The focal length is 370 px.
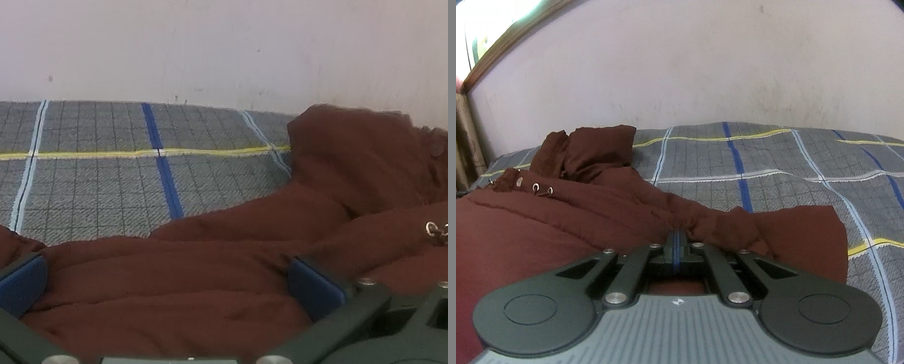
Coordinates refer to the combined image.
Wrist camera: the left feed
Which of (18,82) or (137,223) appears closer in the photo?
(137,223)

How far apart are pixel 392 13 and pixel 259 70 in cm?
18.2

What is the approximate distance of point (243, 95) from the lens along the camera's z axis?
0.385 meters

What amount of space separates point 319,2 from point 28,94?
0.316 m

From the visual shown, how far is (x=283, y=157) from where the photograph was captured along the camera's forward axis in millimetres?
305

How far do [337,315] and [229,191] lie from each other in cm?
17.2

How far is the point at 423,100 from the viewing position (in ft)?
1.450

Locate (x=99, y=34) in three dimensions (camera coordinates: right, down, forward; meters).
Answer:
(-0.116, -0.141, 0.316)

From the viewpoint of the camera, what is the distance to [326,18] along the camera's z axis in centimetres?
35.8

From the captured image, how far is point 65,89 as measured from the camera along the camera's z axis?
333 millimetres

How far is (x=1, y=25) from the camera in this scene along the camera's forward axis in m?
0.284

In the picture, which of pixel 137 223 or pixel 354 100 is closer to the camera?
pixel 137 223

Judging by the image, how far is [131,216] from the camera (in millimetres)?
215

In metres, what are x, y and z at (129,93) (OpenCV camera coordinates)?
(-0.092, -0.089, 0.353)

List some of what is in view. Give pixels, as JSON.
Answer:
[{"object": "large maroon padded jacket", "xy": [223, 276]}]

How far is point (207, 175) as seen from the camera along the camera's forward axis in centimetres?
26.4

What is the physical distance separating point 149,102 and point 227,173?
14.1cm
